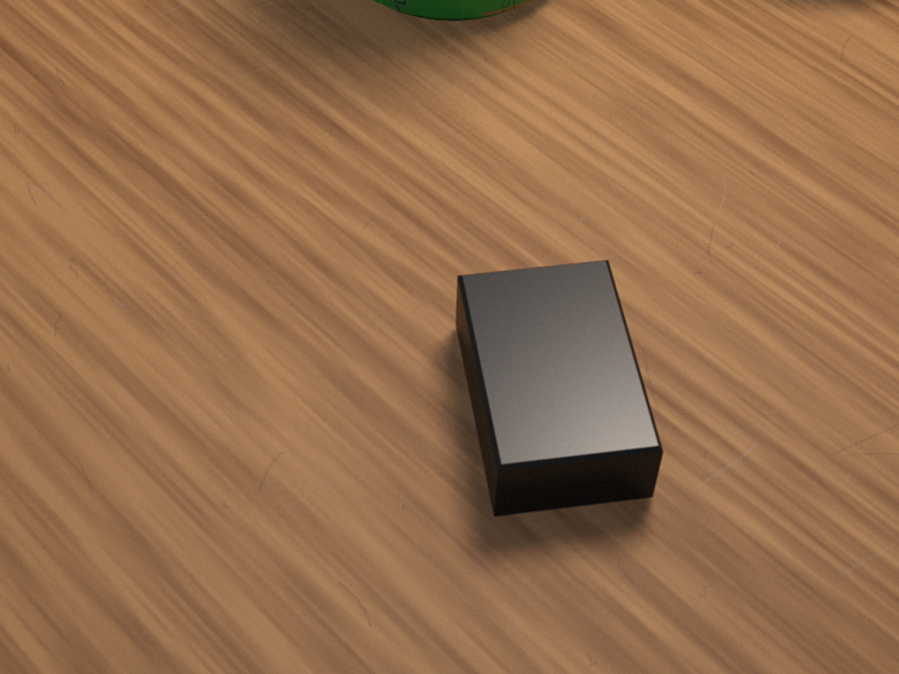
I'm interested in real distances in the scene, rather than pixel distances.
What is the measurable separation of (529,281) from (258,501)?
8.6cm

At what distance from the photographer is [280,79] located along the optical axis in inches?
17.92

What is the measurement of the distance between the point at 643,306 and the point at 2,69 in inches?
8.06

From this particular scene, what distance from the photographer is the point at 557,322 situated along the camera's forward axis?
1.220 feet

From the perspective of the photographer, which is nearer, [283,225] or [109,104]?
[283,225]

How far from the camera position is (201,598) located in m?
0.348

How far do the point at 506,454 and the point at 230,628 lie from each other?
74mm

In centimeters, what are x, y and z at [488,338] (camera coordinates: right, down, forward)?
(0.9, 0.0, 36.8)

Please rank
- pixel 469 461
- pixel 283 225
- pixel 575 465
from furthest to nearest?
pixel 283 225, pixel 469 461, pixel 575 465

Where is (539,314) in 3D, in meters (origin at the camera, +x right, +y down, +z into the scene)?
(0.022, -0.006, 0.373)

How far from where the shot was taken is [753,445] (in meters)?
0.377

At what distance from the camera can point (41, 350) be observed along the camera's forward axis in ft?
1.283

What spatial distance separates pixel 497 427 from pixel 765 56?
178mm

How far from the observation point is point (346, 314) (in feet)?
1.313

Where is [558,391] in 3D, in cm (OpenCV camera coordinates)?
(2.6, 1.3, 35.9)

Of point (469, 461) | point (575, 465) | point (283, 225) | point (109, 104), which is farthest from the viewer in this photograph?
point (109, 104)

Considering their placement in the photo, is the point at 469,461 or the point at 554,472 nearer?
the point at 554,472

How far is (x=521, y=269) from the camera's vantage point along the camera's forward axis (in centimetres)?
38.2

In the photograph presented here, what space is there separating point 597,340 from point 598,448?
0.031 meters

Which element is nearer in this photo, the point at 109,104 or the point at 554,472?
the point at 554,472

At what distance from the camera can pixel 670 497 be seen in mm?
367

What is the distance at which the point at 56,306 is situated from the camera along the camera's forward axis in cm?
40.0

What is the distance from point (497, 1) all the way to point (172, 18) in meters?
0.100
